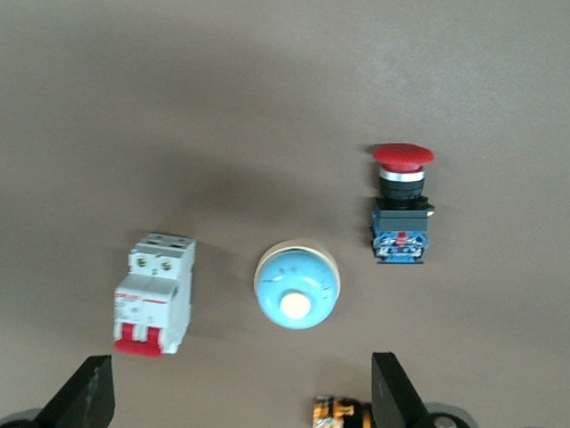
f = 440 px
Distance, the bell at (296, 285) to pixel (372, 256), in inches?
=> 2.6 in
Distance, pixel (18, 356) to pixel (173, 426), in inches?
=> 5.9 in
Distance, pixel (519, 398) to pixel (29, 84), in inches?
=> 17.7 in
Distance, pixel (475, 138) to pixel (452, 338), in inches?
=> 6.2 in
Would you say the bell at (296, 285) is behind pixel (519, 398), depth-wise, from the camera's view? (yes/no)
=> No.
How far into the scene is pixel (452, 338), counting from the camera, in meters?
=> Roughly 0.350 m.
